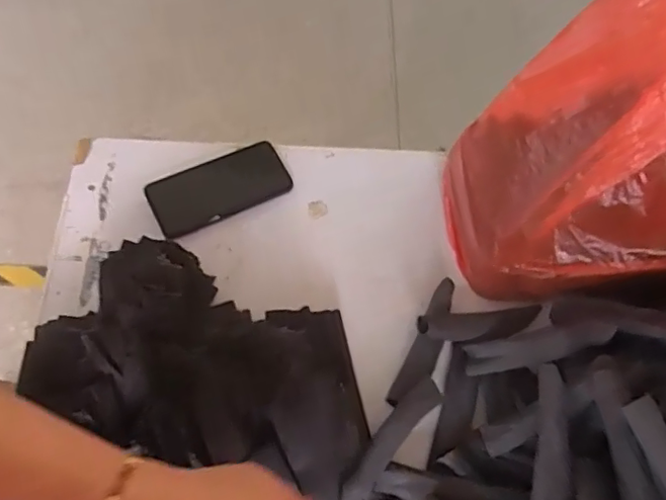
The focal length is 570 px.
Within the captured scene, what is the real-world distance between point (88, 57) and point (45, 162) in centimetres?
61.0

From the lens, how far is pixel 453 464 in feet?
1.764

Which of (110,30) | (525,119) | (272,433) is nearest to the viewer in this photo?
(272,433)

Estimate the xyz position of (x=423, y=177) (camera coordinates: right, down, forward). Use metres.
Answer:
(0.113, -0.090, 0.708)

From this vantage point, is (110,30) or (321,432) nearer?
(321,432)

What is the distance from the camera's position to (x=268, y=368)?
52.9 cm

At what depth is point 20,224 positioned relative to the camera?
154.3cm

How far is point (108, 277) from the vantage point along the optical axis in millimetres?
539

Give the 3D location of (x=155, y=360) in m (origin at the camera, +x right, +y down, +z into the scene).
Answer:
(-0.166, 0.104, 0.530)

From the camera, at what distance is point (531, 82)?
546 millimetres

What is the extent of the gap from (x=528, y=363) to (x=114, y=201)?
500 mm

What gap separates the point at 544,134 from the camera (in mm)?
554

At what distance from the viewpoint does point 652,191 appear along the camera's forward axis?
22.18 inches

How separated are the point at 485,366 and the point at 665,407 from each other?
163 millimetres

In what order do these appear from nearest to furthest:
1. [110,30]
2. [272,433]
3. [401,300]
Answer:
[272,433], [401,300], [110,30]

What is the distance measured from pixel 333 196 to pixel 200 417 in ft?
1.059

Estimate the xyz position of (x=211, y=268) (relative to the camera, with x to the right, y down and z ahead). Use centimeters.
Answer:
(-14.1, 2.2, 65.7)

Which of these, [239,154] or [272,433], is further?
[239,154]

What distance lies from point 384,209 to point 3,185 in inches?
51.88

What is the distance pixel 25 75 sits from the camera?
211.5 cm

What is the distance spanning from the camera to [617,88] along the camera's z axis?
1.669ft

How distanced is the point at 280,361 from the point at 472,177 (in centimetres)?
27.9

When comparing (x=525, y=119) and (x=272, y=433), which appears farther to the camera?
(x=525, y=119)
